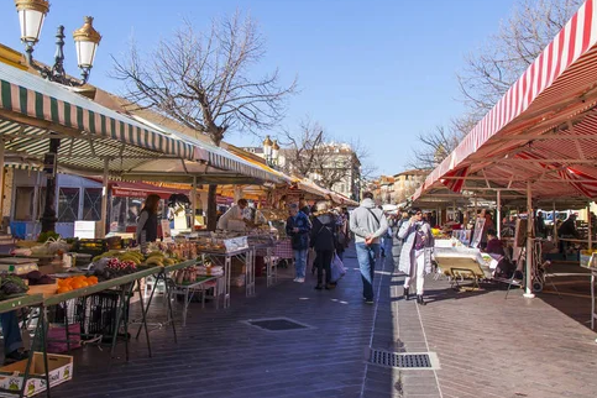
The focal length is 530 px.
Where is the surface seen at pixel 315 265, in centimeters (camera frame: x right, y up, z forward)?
(37, -140, 1112)

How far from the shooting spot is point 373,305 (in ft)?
29.2

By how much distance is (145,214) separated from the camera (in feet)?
28.7

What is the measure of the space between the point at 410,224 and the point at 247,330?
3.99 meters

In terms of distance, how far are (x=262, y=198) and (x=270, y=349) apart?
1745 cm

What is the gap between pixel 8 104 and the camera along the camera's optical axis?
3.52 metres

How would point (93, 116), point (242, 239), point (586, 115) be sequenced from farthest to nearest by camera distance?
point (242, 239) → point (586, 115) → point (93, 116)

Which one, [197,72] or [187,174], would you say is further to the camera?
[197,72]

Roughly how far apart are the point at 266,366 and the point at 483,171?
6661mm

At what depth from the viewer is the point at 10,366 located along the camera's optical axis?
4.42m

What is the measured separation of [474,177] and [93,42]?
23.7 ft

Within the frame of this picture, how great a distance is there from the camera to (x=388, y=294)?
10.3 m

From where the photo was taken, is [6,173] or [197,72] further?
[6,173]

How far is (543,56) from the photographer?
10.2 feet

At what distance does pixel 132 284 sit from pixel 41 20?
4023mm

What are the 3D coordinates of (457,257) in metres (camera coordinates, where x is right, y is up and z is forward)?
(3.21, -1.18, 10.52)

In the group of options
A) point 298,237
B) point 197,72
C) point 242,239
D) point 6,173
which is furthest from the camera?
point 6,173

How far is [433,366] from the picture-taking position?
17.5 ft

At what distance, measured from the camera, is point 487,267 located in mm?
11028

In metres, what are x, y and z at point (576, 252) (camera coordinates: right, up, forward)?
(10.39, -2.01, 19.42)

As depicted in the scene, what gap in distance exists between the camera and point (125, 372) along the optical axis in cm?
504

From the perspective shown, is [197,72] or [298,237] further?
[197,72]

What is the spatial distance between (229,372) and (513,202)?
1835 cm
